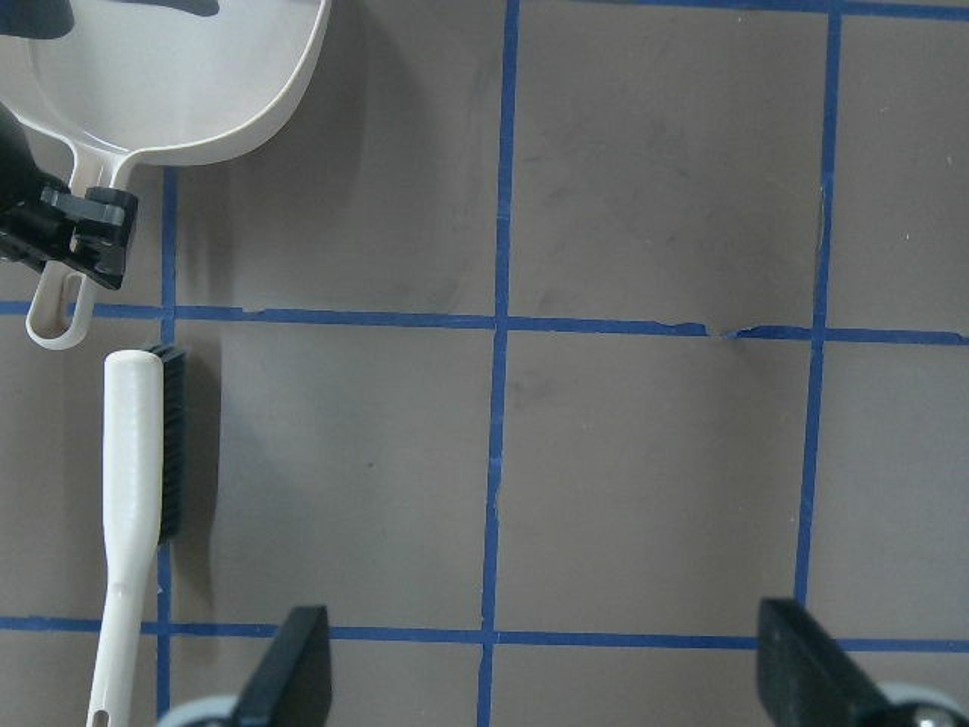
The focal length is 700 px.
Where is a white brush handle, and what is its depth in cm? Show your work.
Pixel: (132, 371)
Opposite edges: (105, 538), (156, 541)
Span in pixels = sqrt((156 - 105)**2 + (541 - 538)**2) = 51 px
Real span ~ 3.2 cm
Distance = focal length * real span / span in pixels = 700 * 3.2 / 51 = 43.9 cm
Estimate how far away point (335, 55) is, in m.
0.499
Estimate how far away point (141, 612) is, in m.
0.473
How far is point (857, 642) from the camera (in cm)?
53.5
